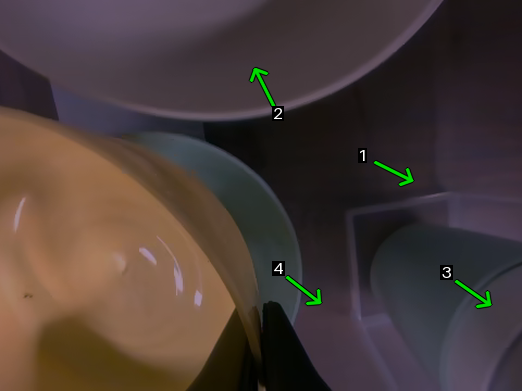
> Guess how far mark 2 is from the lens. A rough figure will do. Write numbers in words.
Fifteen centimetres.
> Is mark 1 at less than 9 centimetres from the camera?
No.
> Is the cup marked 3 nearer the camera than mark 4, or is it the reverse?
The cup marked 3.
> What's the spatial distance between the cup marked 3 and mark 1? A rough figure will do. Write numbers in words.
Ten centimetres.
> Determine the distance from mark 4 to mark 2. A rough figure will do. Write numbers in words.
Fourteen centimetres.
